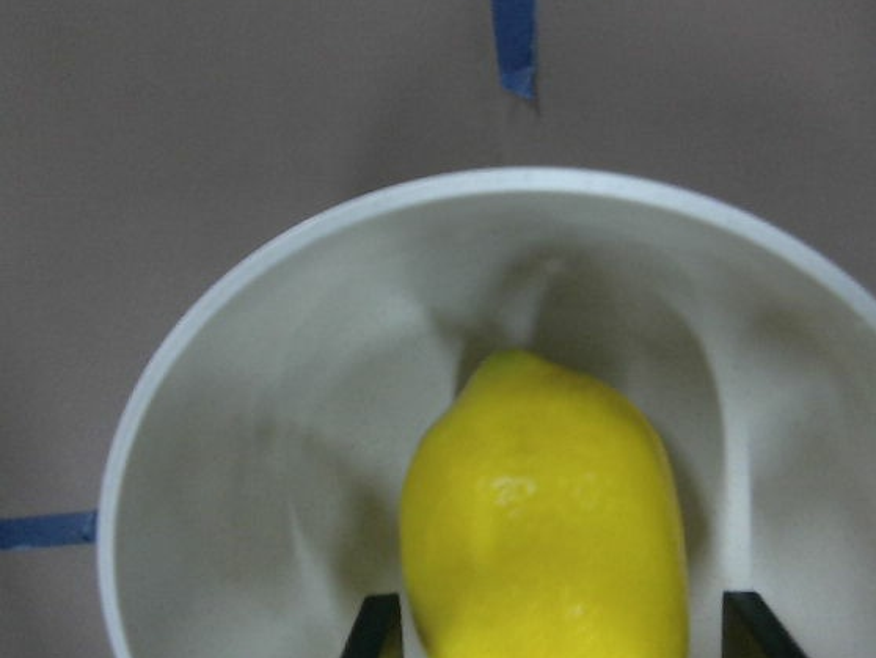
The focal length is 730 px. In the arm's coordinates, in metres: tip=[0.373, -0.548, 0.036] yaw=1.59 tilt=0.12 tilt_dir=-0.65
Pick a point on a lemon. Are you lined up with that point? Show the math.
Lemon: at (542, 551)
Where the gripper would land: (559, 625)
Error right in the picture ≈ -0.002 m
Error up in the picture ≈ 0.027 m
Picture right, in the arm's axes = (cos(yaw), sin(yaw)) = (cos(1.59), sin(1.59)) = (-0.019, 1.000)
Picture up, in the arm's axes = (-sin(yaw), cos(yaw)) = (-1.000, -0.019)
Move = error right × picture right + error up × picture up = -0.002 × (-0.019, 1.000) + 0.027 × (-1.000, -0.019) = (-0.027, -0.003) m
Goal = tip + move = (0.373, -0.548) + (-0.027, -0.003) = (0.346, -0.551) m
Distance to move = √((-0.027)² + (-0.003)²) = 0.027 m
Lined up (within 0.02 m)? 0.027 ≥ 0.02, so no
